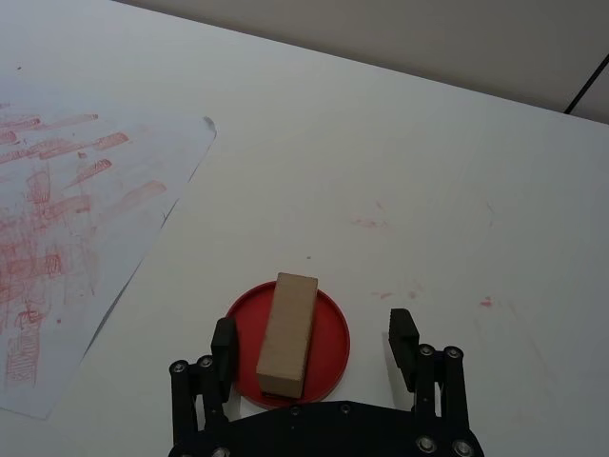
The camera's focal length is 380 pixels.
the pale tan wooden stamp block major axis length: 5 cm.
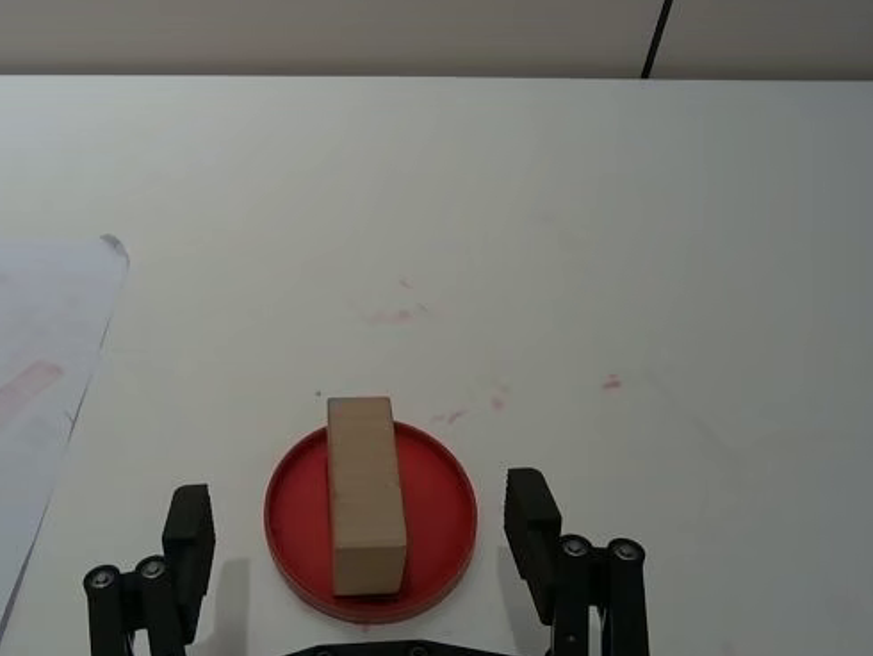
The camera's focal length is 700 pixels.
the stamp major axis length: 5 cm.
